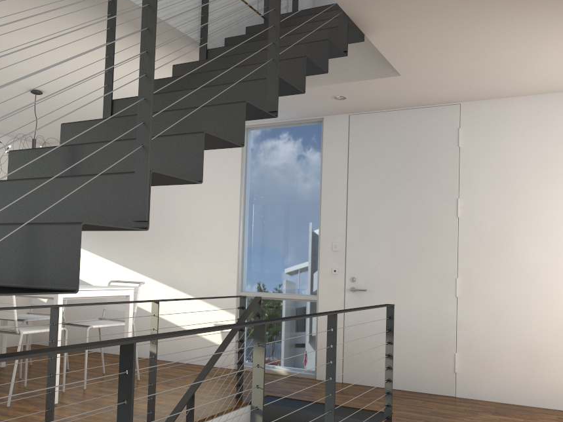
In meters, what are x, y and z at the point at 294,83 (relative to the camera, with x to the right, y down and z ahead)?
(0.06, -0.56, 2.57)

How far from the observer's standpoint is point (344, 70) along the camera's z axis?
13.4 ft

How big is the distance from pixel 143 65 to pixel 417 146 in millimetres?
3226

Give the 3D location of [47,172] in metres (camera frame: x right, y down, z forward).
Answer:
(-0.87, -0.14, 2.17)

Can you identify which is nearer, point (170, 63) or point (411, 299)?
point (170, 63)

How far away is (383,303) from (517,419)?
129 centimetres

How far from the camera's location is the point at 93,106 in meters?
4.87

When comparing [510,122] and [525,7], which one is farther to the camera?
[510,122]

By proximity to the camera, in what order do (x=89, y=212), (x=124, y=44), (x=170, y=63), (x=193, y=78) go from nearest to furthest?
(x=89, y=212), (x=193, y=78), (x=124, y=44), (x=170, y=63)

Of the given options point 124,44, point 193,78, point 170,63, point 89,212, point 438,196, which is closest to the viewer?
point 89,212

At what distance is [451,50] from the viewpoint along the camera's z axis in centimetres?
342

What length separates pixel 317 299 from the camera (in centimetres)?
481

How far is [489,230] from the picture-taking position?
13.9 feet

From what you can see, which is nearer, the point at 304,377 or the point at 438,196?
the point at 438,196

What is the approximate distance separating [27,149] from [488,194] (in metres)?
3.22

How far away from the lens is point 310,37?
3.11 m

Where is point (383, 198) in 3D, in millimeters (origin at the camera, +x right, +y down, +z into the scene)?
(807, -95, 4628)

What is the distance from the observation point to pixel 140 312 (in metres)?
5.63

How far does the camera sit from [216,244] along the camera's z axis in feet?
17.4

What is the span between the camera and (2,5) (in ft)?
9.91

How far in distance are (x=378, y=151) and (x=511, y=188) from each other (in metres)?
1.05

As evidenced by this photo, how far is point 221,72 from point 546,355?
116 inches

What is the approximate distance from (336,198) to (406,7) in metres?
2.12
